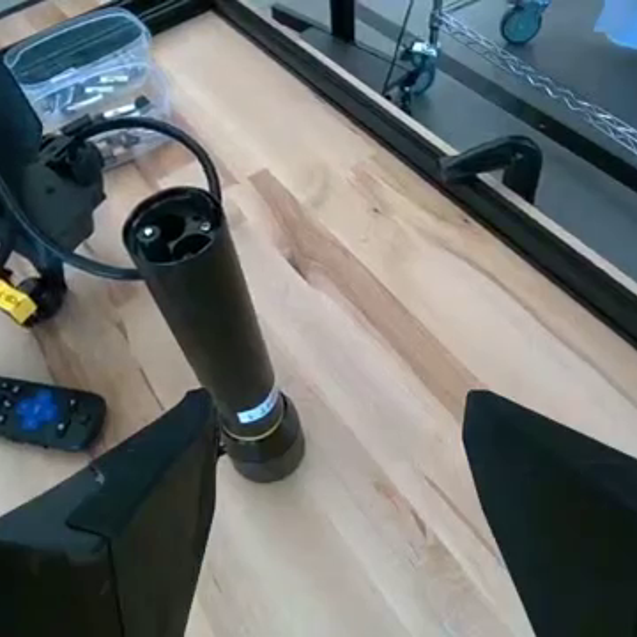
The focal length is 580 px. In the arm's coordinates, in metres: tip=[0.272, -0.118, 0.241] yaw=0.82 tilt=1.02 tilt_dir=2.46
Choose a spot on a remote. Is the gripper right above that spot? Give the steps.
Remote: pixel (32, 413)
Spot straight below the gripper: (366, 632)
Gap right in the picture ≈ -0.211 m
Gap up in the picture ≈ 0.129 m
Picture right, in the arm's axes = (cos(yaw), sin(yaw)) = (cos(0.82), sin(0.82)) = (0.682, 0.731)
Picture up, in the arm's axes = (-sin(yaw), cos(yaw)) = (-0.731, 0.682)
Move = gap right * picture right + gap up * picture up = -0.211 * (0.682, 0.731) + 0.129 * (-0.731, 0.682) = (-0.238, -0.066) m
Goal = tip + move = (0.272, -0.118) + (-0.238, -0.066) = (0.034, -0.184) m
Distance to move = sqrt((-0.238)^2 + (-0.066)^2) = 0.247 m
Lined up (within 0.02 m)? 0.247 >= 0.02, so no
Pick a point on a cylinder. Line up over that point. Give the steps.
Cylinder: pixel (177, 232)
Spot straight below the gripper: (366, 632)
Gap right in the picture ≈ -0.058 m
Gap up in the picture ≈ 0.099 m
Picture right, in the arm's axes = (cos(yaw), sin(yaw)) = (cos(0.82), sin(0.82)) = (0.682, 0.731)
Picture up, in the arm's axes = (-sin(yaw), cos(yaw)) = (-0.731, 0.682)
Move = gap right * picture right + gap up * picture up = -0.058 * (0.682, 0.731) + 0.099 * (-0.731, 0.682) = (-0.112, 0.025) m
Goal = tip + move = (0.272, -0.118) + (-0.112, 0.025) = (0.160, -0.093) m
Distance to move = sqrt((-0.112)^2 + 0.025^2) = 0.115 m
Lined up before moving (within 0.02 m)? 0.115 >= 0.02, so no
